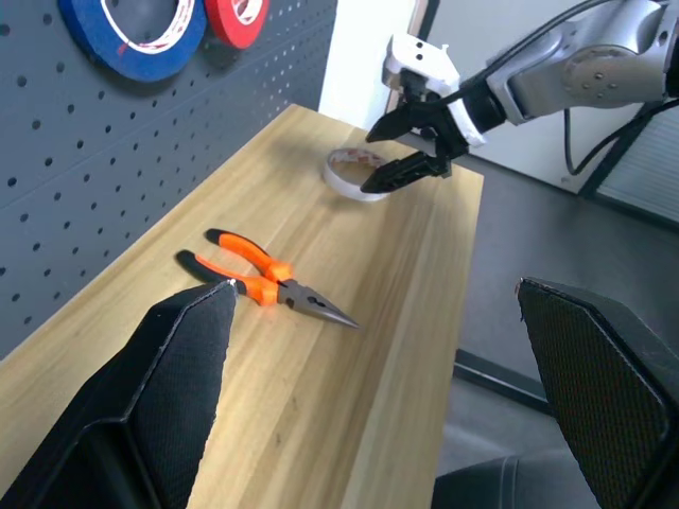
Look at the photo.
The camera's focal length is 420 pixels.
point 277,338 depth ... 32.4 cm
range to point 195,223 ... 38.9 cm
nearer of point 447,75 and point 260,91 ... Point 447,75
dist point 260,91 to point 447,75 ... 21.9 cm
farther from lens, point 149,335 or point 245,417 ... Point 245,417
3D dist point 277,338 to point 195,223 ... 14.3 cm
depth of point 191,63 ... 33.2 cm
